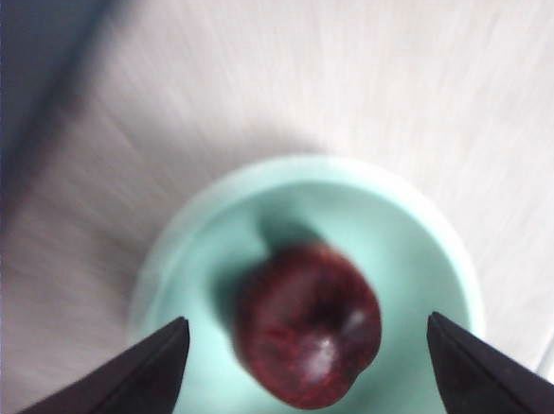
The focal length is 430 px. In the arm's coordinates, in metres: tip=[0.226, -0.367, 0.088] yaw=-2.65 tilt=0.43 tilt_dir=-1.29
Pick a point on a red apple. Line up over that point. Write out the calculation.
Red apple: at (308, 322)
Where the gripper would land: (308, 317)
Gap right in the image ≈ 0.000 m
Gap up in the image ≈ -0.002 m
Image right, in the arm's axes = (cos(yaw), sin(yaw)) = (cos(-2.65), sin(-2.65)) = (-0.882, -0.472)
Image up, in the arm's axes = (-sin(yaw), cos(yaw)) = (0.472, -0.882)
Move = gap right · image right + gap up · image up = 0.000 · (-0.882, -0.472) + (-0.002) · (0.472, -0.882) = (-0.001, 0.002) m
Goal = tip + move = (0.226, -0.367) + (-0.001, 0.002) = (0.225, -0.365) m
Length of the move = √((-0.001)² + 0.002²) = 0.002 m
Lined up to begin with (within 0.02 m)? 0.002 < 0.02, so yes
